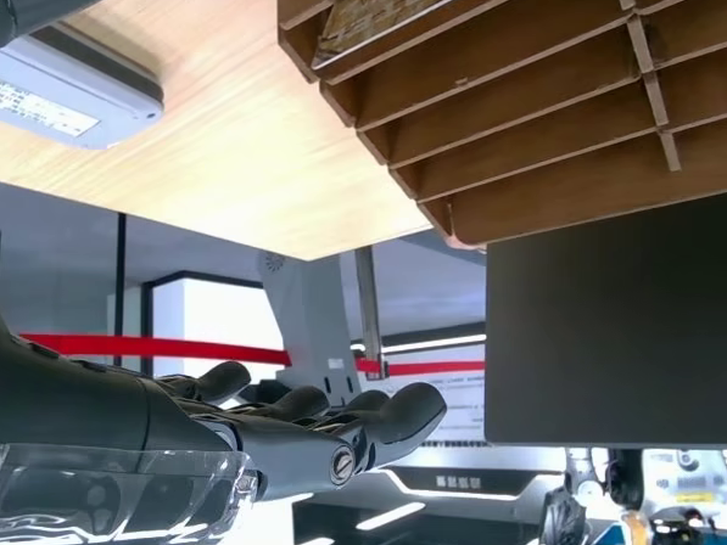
**closer one? the surface at x=217, y=111 / the card at x=393, y=4**
card at x=393, y=4

**closer one? the surface at x=348, y=15 / the surface at x=151, y=68**
surface at x=348, y=15

**closer one? the surface at x=449, y=77 / the surface at x=344, y=46**
surface at x=344, y=46

**closer one? the surface at x=428, y=3 / the surface at x=533, y=315**
surface at x=428, y=3

